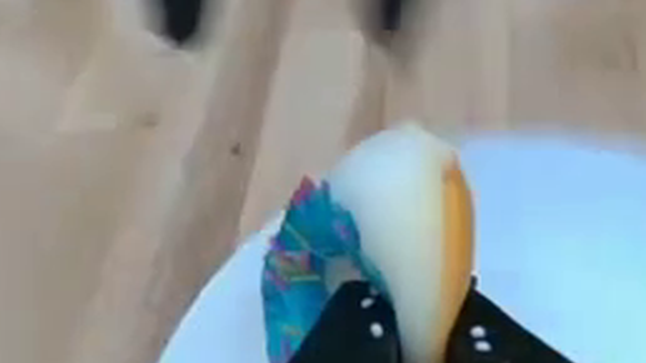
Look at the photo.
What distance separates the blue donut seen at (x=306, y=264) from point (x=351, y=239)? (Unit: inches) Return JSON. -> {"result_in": 0.6}
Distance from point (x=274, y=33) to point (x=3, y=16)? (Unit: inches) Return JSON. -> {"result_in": 5.6}
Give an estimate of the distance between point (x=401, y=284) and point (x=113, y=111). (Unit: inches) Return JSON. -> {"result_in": 10.3}
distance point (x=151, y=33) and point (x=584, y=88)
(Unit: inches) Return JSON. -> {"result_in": 7.5}
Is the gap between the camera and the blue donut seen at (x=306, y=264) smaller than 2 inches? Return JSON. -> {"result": false}
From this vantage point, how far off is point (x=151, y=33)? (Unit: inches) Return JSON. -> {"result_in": 14.4}
